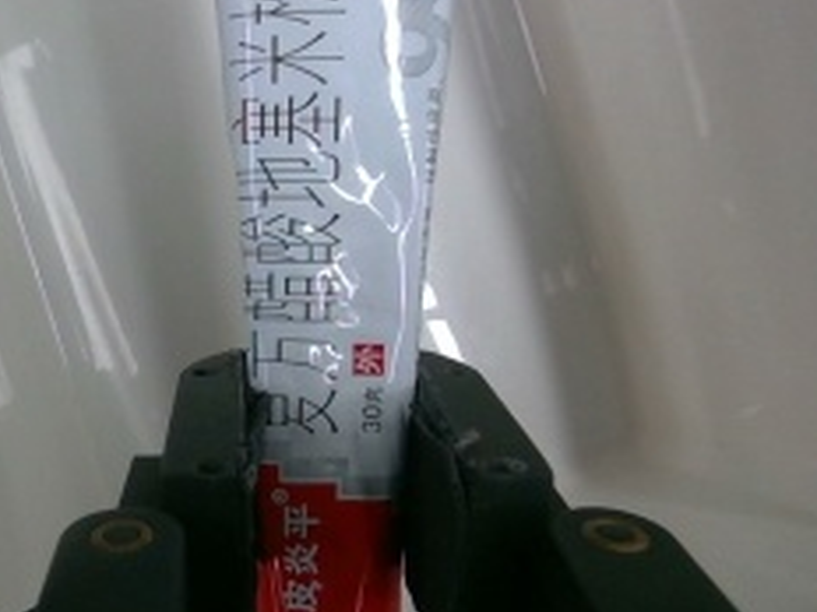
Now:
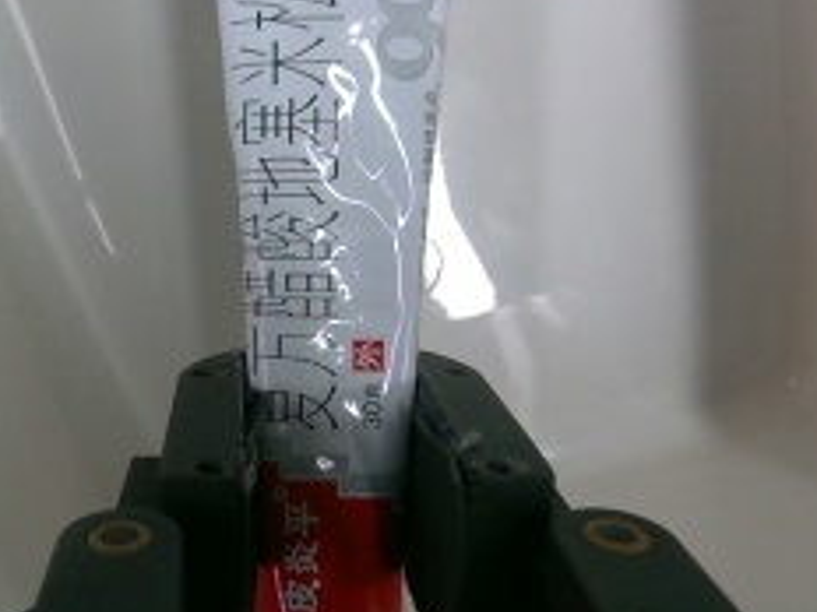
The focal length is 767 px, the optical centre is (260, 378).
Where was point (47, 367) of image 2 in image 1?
[98, 442]
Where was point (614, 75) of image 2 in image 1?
[474, 238]
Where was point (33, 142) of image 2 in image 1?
[98, 290]
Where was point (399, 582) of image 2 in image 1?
on the gripper
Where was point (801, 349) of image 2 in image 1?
[645, 422]
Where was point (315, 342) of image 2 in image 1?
moved
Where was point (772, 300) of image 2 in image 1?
[615, 386]
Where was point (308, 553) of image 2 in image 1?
moved
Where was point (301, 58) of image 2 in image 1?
moved
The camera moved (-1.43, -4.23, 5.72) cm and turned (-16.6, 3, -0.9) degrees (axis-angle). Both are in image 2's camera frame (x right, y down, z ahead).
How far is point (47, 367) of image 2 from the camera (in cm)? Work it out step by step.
Same point in image 1: (98, 442)
Lens distortion: small
With the camera's turn undone = (98, 442) rotated by (16.6, -3, 0.9) degrees = (53, 214)
Shift in y = 214 - 367 = -153 px
Pixels from centre = 214 - 378 = -164 px
Depth = (focal length * move down - pixels from centre * move ahead) / shift = (767 * (-4.23) - (-164) * 5.72) / (-153) = (-3244.41 - (-938.08)) / (-153) = -2306.33 / (-153) = 15.1 cm
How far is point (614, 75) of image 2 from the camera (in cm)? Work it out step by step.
Same point in image 1: (474, 238)
Lens distortion: small
With the camera's turn undone = (474, 238) rotated by (16.6, -3, 0.9) degrees = (455, -4)
Shift in x = 455 - 614 = -159 px
Pixels from centre = 455 - 260 = 195 px
Depth = (focal length * move right - pixels from centre * move ahead) / shift = (767 * (-1.43) - 195 * 5.72) / (-159) = (-1096.81 - 1115.4) / (-159) = -2212.21 / (-159) = 13.9 cm
